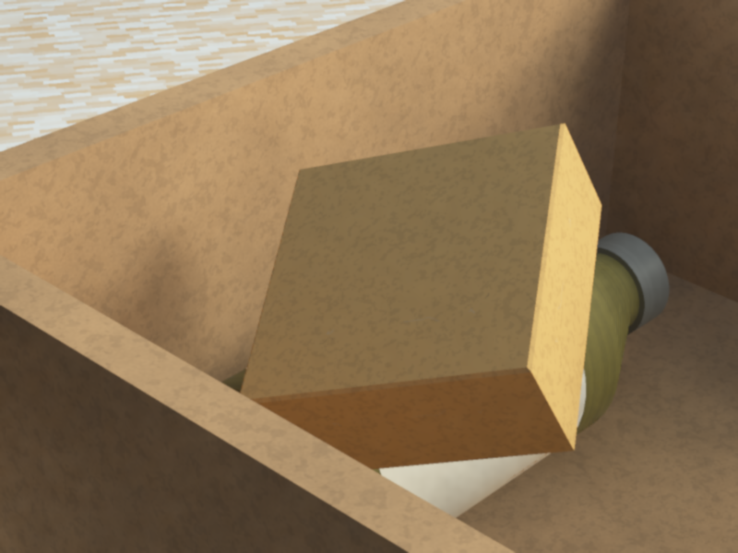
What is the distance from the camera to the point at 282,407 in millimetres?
383

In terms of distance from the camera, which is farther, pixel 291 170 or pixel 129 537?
pixel 291 170

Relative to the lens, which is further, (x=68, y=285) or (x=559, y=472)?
(x=559, y=472)

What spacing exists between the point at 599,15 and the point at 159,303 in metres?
0.193

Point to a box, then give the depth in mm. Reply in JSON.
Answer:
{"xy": [434, 301], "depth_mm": 381}

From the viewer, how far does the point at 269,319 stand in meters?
0.398

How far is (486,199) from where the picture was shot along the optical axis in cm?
39.5

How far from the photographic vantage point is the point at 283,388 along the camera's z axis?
1.252 ft

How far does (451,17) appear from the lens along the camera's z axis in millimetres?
503

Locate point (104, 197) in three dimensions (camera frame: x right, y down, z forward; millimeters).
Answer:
(-66, -20, 425)

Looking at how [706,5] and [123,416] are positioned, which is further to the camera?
[706,5]

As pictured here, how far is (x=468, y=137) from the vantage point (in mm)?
532

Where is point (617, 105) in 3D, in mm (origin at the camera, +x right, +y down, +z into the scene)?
(86, -59, 591)

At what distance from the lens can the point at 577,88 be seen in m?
0.568

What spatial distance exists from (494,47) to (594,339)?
10.3cm

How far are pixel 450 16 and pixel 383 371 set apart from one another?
6.44 inches

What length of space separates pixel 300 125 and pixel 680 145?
165 millimetres

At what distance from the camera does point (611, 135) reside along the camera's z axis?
23.41 inches
